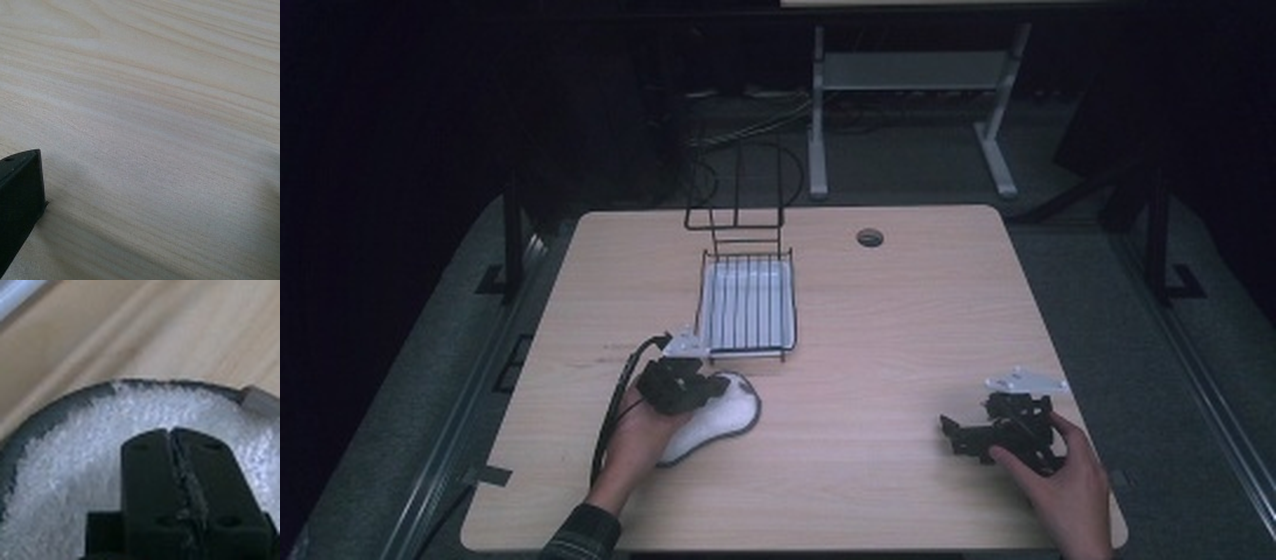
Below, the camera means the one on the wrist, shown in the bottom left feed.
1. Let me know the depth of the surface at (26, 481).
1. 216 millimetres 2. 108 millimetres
2.
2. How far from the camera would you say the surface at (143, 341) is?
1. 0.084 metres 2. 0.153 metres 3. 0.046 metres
2.
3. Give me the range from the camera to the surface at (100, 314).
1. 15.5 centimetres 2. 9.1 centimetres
1.
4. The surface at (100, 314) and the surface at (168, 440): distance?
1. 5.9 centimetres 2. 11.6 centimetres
1.
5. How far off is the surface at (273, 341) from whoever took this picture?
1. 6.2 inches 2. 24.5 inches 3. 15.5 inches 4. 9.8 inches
1.
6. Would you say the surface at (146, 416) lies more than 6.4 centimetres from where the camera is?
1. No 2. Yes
2.
